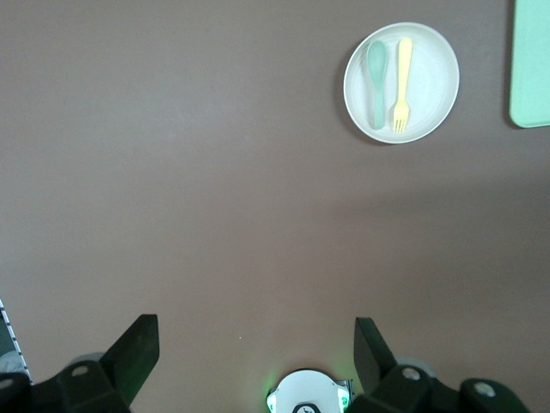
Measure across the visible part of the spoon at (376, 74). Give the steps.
True size ~ 15.0 cm
Edges: (376, 40), (376, 129)
Size in the image = 129 - 40 = 89 px
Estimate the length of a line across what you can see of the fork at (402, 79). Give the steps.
True size ~ 16.1 cm
Edges: (400, 133), (405, 38)
Size in the image = sqrt((405 - 400)**2 + (133 - 38)**2) = 95 px
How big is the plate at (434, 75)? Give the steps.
True size ~ 20.5 cm
Edges: (401, 22), (401, 143)
Size in the image = 143 - 22 = 121 px
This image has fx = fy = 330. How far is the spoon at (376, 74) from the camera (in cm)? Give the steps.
Distance from the camera = focal length * true size / size in the image = 330 * 15.0 / 89 = 55.6 cm
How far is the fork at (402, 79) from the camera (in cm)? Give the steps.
Distance from the camera = focal length * true size / size in the image = 330 * 16.1 / 95 = 55.9 cm
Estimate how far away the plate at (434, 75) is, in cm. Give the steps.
Distance from the camera = focal length * true size / size in the image = 330 * 20.5 / 121 = 55.9 cm
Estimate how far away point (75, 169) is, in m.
0.663
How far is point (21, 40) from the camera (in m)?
0.608
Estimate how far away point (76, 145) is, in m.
0.651
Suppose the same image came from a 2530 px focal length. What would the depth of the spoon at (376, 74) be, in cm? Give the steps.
Distance from the camera = focal length * true size / size in the image = 2530 * 15.0 / 89 = 426.4 cm
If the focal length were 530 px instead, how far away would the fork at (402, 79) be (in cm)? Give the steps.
Distance from the camera = focal length * true size / size in the image = 530 * 16.1 / 95 = 89.8 cm
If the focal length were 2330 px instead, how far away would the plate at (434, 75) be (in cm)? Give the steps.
Distance from the camera = focal length * true size / size in the image = 2330 * 20.5 / 121 = 394.8 cm
